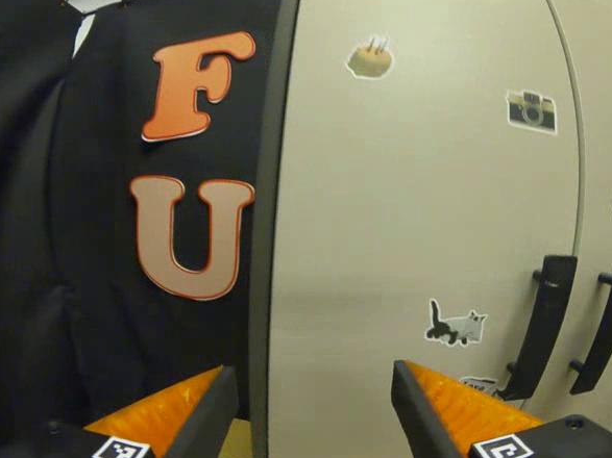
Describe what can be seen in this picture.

An open gripper with orange pads faces a pale door with dark handles and a few small picture stickers or magnets, next to a dark surface with the large letters F and U on it.

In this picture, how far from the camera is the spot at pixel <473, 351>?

0.28 metres, roughly.

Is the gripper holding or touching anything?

No, the gripper is open and isn't holding anything.

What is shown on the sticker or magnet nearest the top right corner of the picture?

a camera

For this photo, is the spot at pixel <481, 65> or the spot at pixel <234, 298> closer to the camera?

The spot at pixel <481, 65> is closer to the camera.

